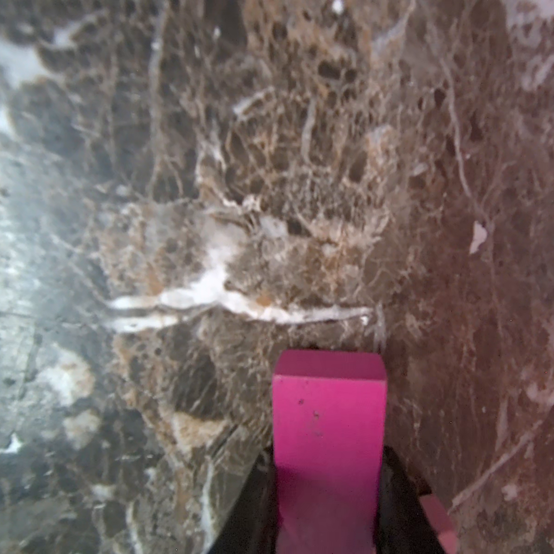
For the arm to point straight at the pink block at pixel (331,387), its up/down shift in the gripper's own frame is 0.03 metres up.
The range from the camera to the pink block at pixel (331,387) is 0.08 metres.
